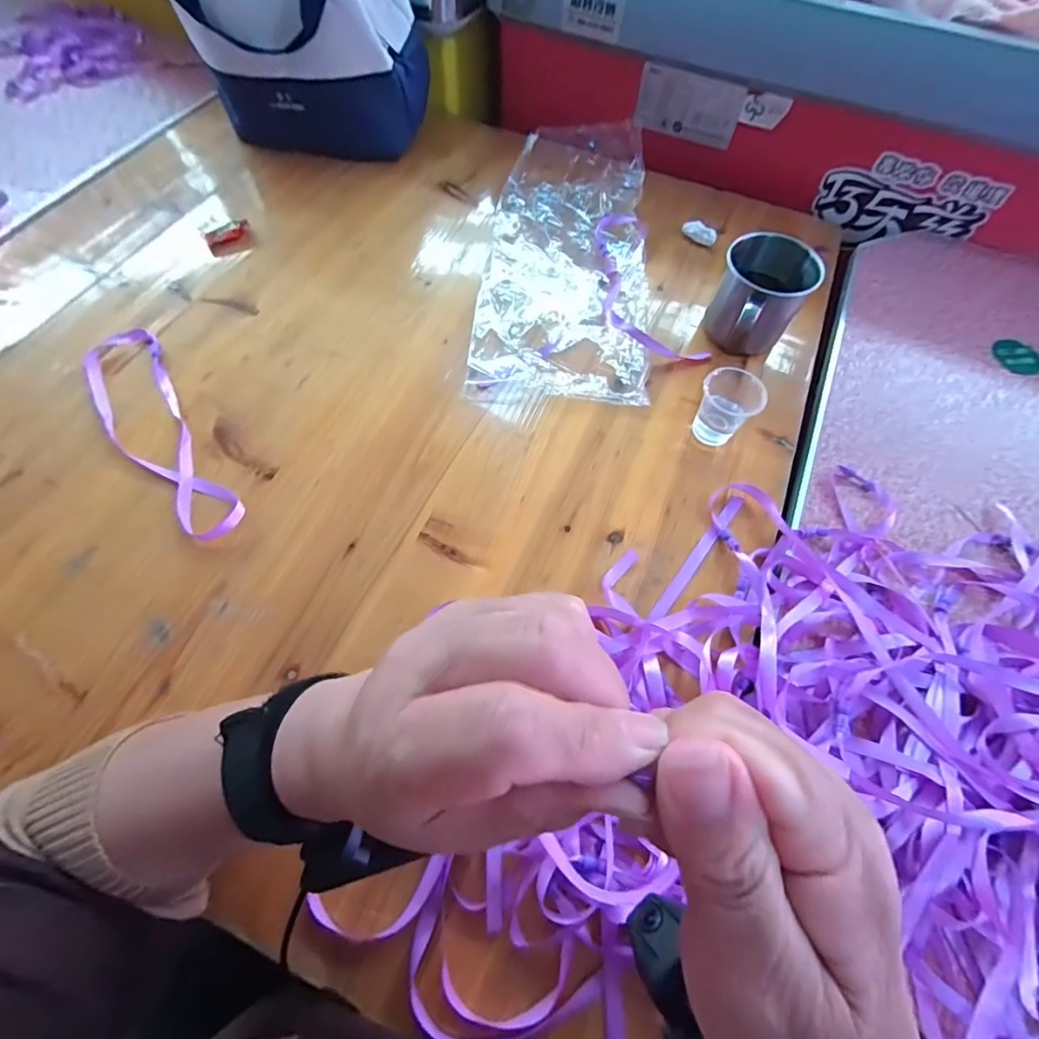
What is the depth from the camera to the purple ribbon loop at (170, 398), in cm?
42.5
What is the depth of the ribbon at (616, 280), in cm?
52.1
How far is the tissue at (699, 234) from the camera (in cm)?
57.2
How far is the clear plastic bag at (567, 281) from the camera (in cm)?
53.0
